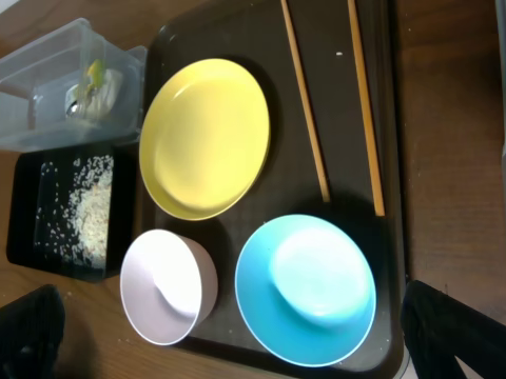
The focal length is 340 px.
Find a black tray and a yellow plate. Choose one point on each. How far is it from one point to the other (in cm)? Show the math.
Black tray: at (232, 31), depth ≈ 39.8 cm
Yellow plate: at (203, 141), depth ≈ 40.4 cm
Difference in the image plane ≈ 13.3 cm
Depth difference = 40.4 − 39.8 = 0.6 cm
Distance = √(difference in the image plane² + depth difference²) = √(13.3² + 0.6²) = 13.3 cm
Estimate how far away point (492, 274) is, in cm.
24.6
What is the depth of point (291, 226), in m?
0.300
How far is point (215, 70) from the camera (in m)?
0.393
